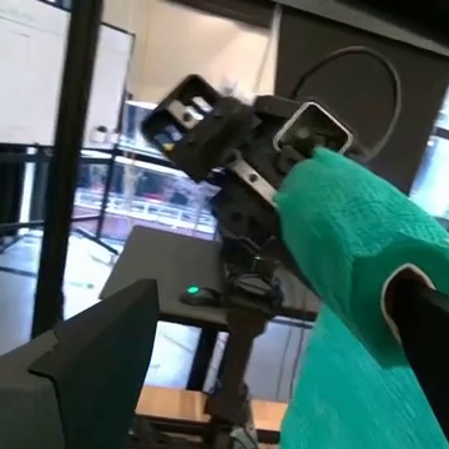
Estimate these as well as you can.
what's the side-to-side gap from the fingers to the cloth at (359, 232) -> 2.3 cm right
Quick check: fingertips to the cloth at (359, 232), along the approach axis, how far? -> About 0.9 cm
